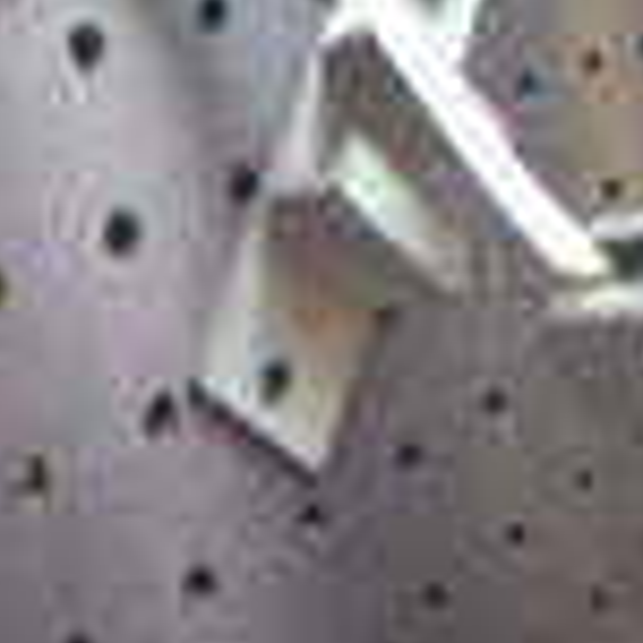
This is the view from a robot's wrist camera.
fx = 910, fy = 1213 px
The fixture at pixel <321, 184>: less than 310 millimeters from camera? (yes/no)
yes

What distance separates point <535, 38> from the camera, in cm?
20.2

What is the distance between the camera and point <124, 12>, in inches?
5.9

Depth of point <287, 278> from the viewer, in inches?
6.5

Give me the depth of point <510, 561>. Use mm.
201

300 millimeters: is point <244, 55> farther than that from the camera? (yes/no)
no

